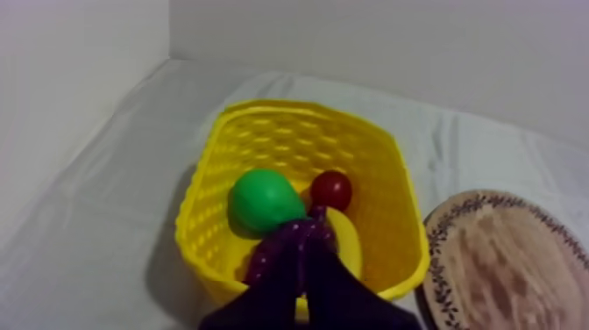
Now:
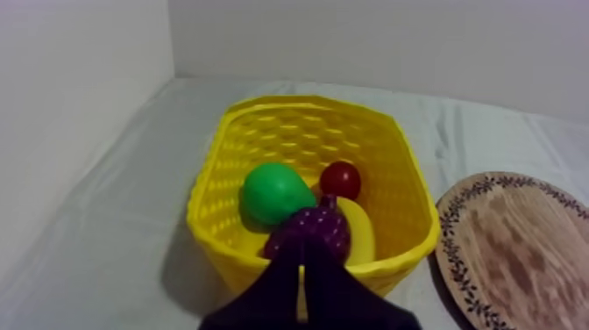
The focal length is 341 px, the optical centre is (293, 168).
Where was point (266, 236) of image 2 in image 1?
[252, 243]
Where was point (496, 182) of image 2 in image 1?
[487, 200]
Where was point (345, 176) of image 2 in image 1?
[337, 187]
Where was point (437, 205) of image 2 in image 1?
[426, 222]
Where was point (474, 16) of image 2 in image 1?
[482, 27]
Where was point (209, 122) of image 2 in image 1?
[202, 113]
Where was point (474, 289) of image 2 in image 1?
[455, 311]
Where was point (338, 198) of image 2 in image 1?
[328, 210]
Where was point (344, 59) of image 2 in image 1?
[345, 57]
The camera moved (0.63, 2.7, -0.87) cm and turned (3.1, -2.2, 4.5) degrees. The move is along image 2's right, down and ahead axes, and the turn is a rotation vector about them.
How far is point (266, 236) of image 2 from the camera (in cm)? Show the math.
In image 1: (252, 243)
Lens distortion: small
Corrected for the turn = (252, 243) rotated by (-3.1, 2.2, -4.5) degrees = (272, 265)
Parallax in y = 265 - 236 = 29 px
Pixels from centre = 265 - 168 = 97 px
Depth = (focal length * move down - pixels from centre * move ahead) / parallax = (341 * 2.7 - 97 * (-0.87)) / 29 = (920.7 - (-84.39)) / 29 = 1005.09 / 29 = 34.7 cm
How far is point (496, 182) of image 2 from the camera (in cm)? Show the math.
In image 1: (487, 200)
Lens distortion: too large to triangulate
Depth by eye ~ 43.0 cm
